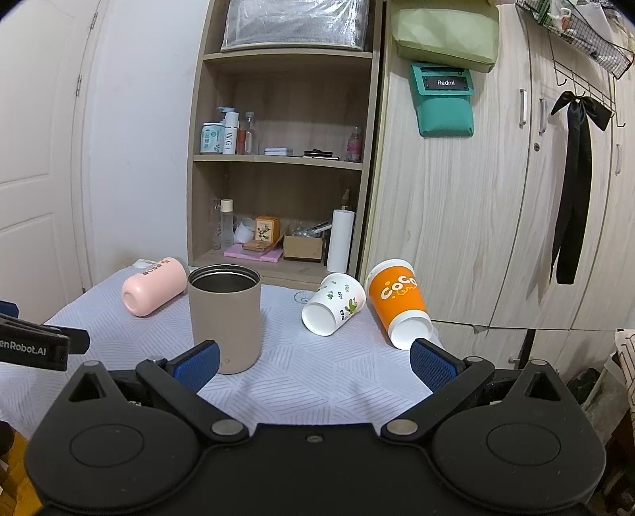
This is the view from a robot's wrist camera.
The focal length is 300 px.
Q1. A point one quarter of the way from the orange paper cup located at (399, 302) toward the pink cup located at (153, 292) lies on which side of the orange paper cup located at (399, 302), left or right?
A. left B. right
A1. A.

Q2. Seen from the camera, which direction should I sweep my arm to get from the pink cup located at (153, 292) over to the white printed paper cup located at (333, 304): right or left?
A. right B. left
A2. A.

